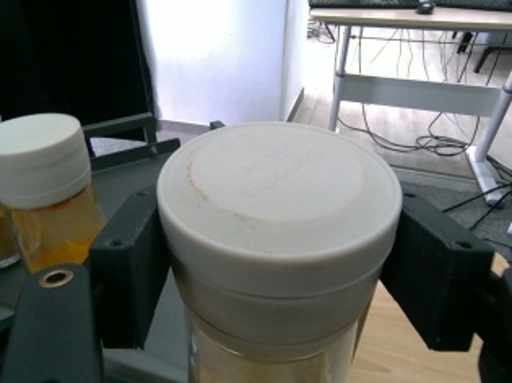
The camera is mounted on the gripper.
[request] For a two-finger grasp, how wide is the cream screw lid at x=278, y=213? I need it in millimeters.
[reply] 49
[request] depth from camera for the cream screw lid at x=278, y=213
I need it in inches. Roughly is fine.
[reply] 3
